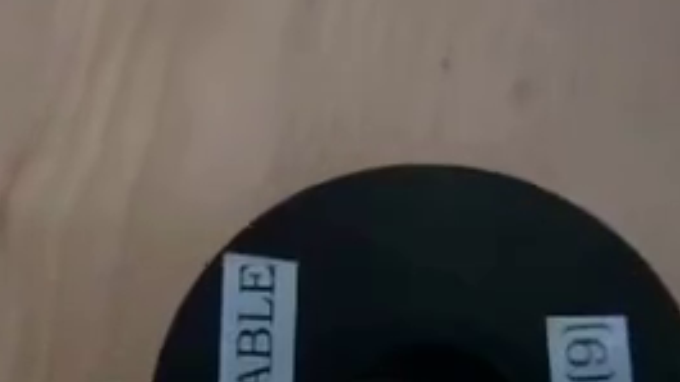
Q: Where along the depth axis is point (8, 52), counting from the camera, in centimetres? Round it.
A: 14 centimetres from the camera.
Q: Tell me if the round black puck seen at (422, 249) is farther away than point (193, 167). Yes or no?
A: no
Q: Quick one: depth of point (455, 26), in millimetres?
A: The depth is 148 millimetres.
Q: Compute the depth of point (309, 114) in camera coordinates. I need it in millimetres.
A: 144 millimetres.
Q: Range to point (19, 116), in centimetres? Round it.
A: Looks like 14 centimetres.
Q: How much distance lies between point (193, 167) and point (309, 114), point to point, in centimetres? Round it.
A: Around 2 centimetres, point to point.
